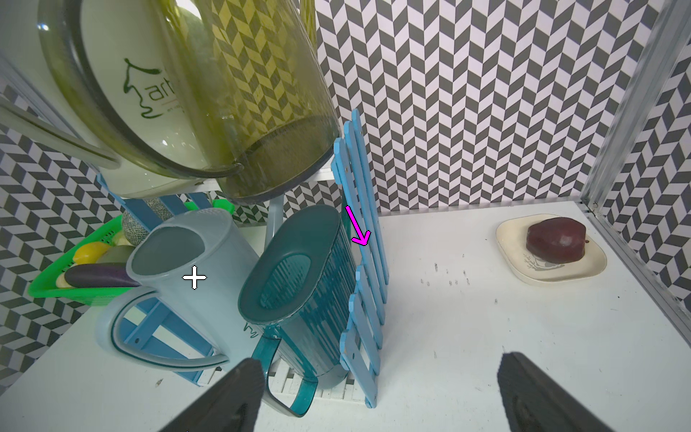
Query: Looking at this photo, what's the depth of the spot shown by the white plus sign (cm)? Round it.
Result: 24
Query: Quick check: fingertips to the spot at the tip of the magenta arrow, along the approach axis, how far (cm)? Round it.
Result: 19
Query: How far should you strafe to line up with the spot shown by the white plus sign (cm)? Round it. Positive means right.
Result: -16
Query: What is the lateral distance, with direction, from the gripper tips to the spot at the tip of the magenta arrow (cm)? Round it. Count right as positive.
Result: 1
